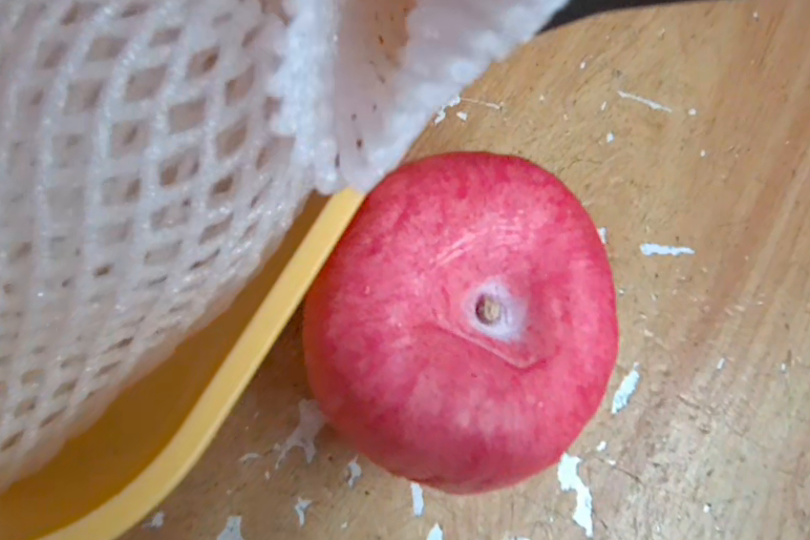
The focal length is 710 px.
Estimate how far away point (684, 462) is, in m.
0.214
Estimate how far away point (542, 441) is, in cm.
14.2
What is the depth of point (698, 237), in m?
0.238
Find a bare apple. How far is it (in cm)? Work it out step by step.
Position in the image: (464, 332)
Edges: (380, 465), (558, 180)
Span in the image = sqrt((558 - 380)**2 + (465 - 180)**2) = 336 px
Actual span ~ 6.8 cm
Distance = focal length * actual span / span in the image = 710 * 6.8 / 336 = 14.4 cm
